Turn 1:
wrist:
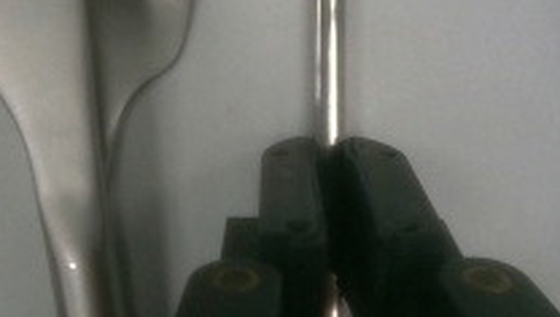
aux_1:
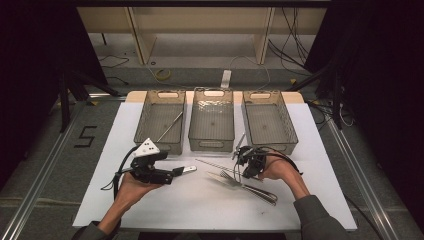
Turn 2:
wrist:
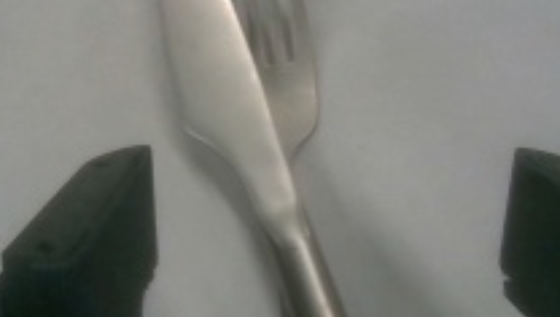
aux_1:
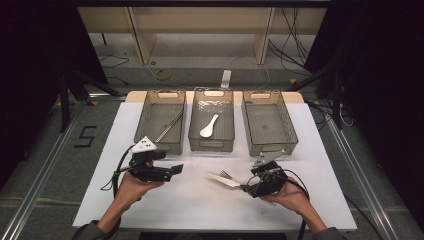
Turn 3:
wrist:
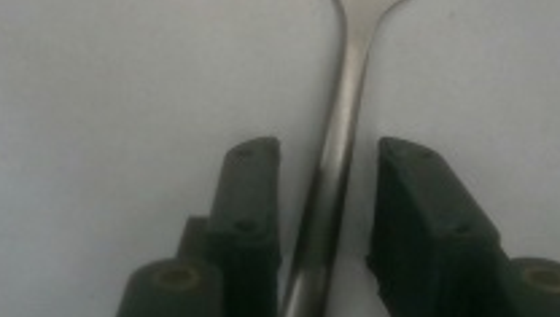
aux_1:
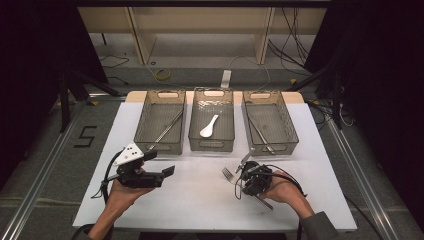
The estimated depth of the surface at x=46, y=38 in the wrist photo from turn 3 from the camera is 110 mm.
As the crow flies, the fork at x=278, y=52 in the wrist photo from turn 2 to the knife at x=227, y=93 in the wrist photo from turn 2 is 30 mm.
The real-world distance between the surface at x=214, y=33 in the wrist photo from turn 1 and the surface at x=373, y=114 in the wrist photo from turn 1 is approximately 32 mm.
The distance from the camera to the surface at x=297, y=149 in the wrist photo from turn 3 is 111 mm.
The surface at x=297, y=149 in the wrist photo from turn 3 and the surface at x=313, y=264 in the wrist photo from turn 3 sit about 22 mm from each other.
